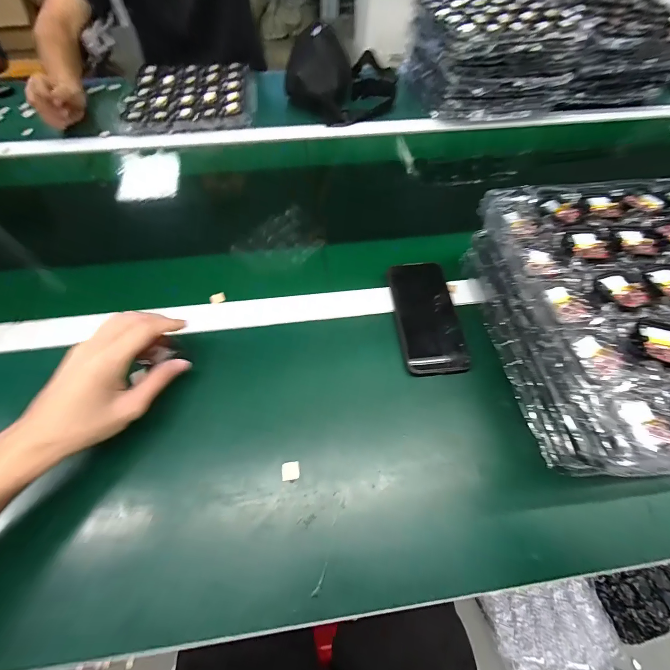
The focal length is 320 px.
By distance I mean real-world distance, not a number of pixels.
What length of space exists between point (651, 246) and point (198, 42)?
1.138 metres

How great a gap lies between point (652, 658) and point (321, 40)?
157.8cm

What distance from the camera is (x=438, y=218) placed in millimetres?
878

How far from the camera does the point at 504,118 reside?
0.677 m

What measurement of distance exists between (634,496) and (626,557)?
56 millimetres

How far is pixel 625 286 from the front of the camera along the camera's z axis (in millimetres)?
297

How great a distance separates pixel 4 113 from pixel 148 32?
398 millimetres

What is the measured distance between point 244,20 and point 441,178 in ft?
2.311

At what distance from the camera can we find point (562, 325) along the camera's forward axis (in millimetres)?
276

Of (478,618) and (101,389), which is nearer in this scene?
(101,389)

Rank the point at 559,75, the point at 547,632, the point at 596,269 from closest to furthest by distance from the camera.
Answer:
the point at 596,269
the point at 559,75
the point at 547,632

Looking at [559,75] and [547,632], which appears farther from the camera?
[547,632]

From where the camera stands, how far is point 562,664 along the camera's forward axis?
73.8cm

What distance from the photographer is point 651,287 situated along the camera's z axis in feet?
0.968

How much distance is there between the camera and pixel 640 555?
299 millimetres

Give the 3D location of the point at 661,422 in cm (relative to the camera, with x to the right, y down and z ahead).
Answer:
(24.9, 6.6, 24.2)

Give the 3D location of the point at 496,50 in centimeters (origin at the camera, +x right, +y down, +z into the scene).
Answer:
(29.6, -52.2, 58.3)

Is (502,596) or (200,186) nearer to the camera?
(502,596)

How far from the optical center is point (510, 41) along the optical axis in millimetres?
573

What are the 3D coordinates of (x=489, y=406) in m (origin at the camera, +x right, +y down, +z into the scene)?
(0.180, 0.083, 0.370)

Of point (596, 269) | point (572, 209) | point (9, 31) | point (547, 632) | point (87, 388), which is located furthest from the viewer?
point (9, 31)

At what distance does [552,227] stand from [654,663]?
112.4 centimetres

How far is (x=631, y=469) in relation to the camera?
24.8 centimetres
